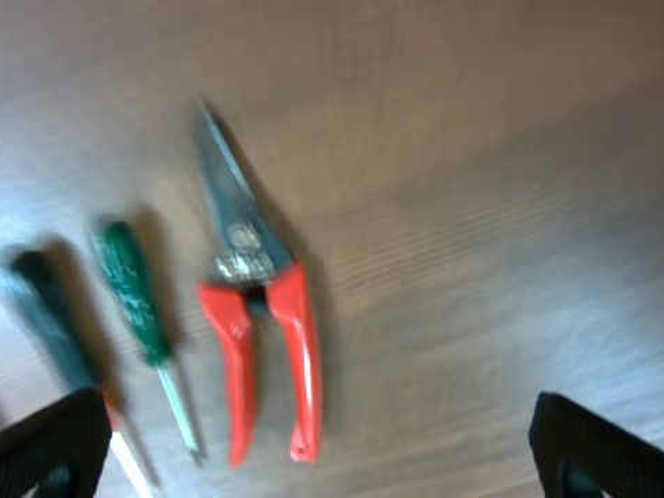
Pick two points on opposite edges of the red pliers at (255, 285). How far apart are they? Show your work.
True size ≈ 5.0 cm
Opposite edges: (199, 296), (305, 276)
Size in pixels = √((305 − 199)² + (296 − 276)²) = 108 px
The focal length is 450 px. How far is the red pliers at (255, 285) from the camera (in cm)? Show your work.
Depth = focal length × true size ÷ size in pixels = 450 × 5.0 ÷ 108 = 20.8 cm
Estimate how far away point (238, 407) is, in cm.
21.7
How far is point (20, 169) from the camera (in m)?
0.207
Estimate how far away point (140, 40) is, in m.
0.195
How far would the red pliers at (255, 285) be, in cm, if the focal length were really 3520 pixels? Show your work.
Depth = focal length × true size ÷ size in pixels = 3520 × 5.0 ÷ 108 = 163.0 cm
